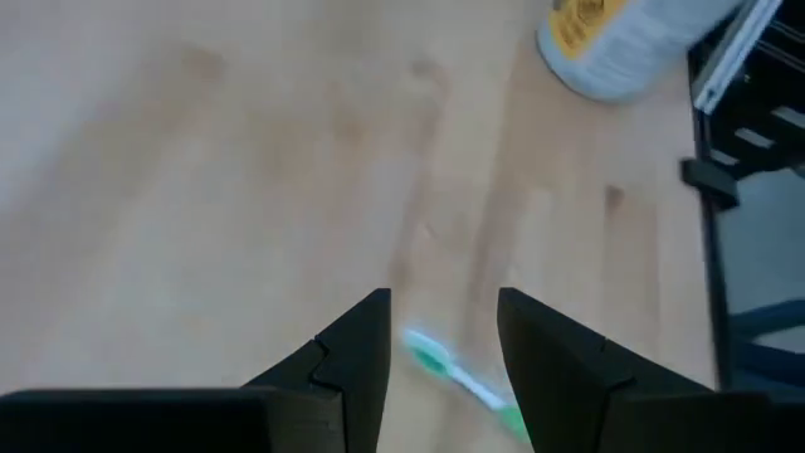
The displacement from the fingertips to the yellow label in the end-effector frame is 12 centimetres to the right, 10 centimetres up and 25 centimetres forward.
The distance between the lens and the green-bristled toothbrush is 22 centimetres.
